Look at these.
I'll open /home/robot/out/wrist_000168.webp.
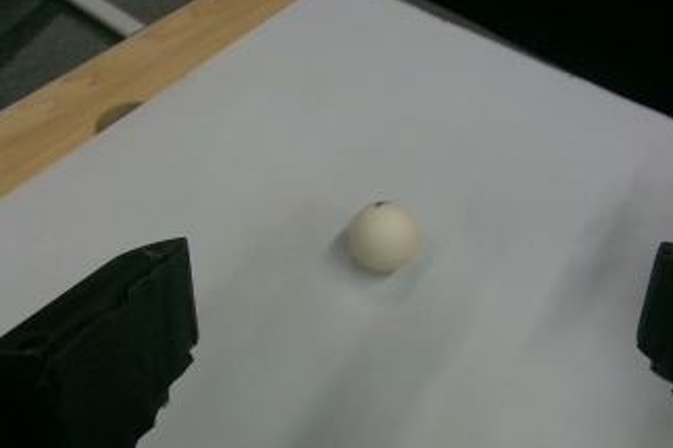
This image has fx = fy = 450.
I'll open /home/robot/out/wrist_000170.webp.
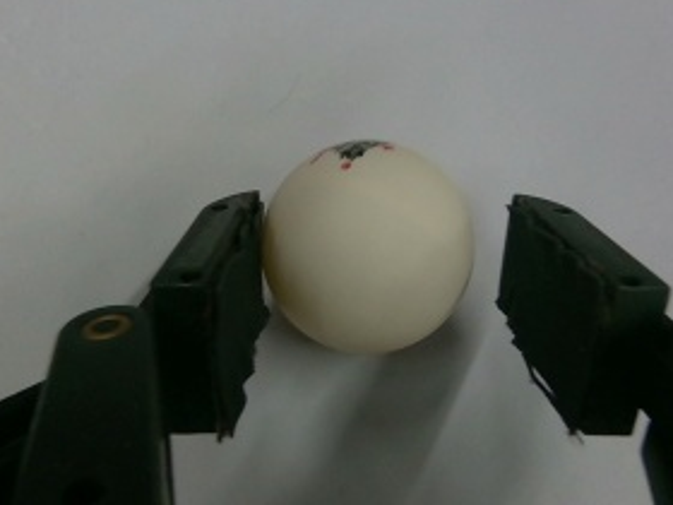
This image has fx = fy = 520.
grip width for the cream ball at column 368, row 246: 3.3cm.
